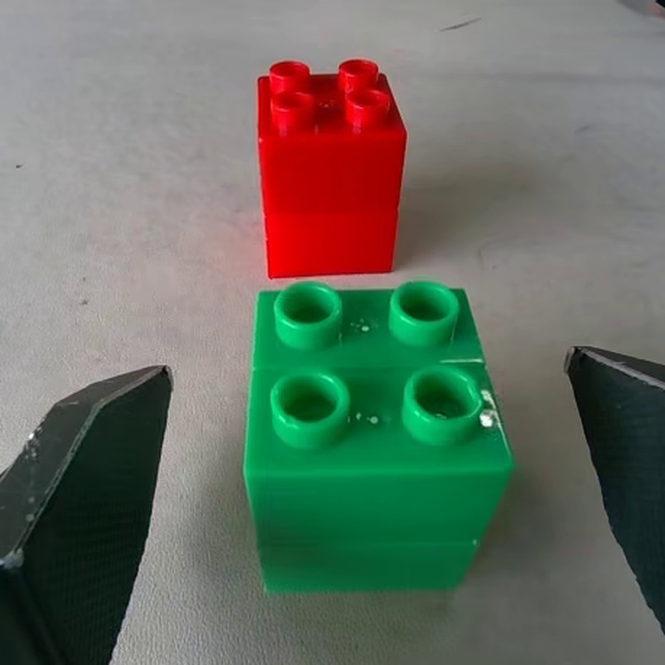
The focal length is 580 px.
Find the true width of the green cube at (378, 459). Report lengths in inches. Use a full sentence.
The span of the green cube at (378, 459) from edge to edge is 1.3in.
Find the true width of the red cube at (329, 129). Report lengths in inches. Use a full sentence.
The span of the red cube at (329, 129) from edge to edge is 1.2in.
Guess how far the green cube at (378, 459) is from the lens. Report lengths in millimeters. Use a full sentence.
The green cube at (378, 459) has a depth from the camera of 70mm.
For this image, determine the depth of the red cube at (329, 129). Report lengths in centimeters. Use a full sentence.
The distance from the camera to the red cube at (329, 129) is 11.5cm.
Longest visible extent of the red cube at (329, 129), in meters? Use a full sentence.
Physically, the red cube at (329, 129) is about 0.045m in length.
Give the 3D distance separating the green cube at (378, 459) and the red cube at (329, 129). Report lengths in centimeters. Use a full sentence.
The vector from the green cube at (378, 459) to the red cube at (329, 129) has a length of 7.3cm.
